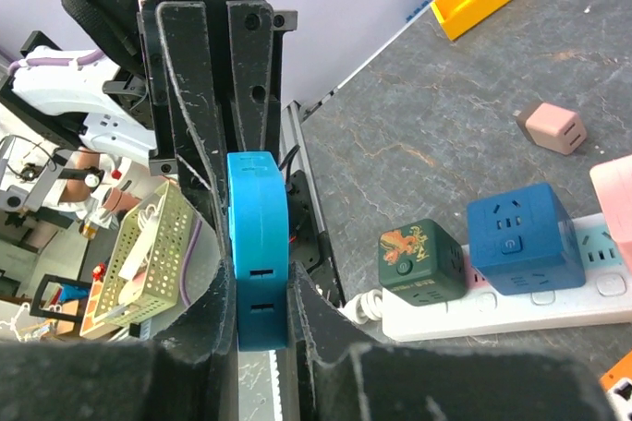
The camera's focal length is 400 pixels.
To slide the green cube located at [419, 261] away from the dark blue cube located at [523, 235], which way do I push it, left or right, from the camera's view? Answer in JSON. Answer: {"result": "left"}
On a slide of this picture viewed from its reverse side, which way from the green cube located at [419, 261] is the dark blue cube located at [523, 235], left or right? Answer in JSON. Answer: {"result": "left"}
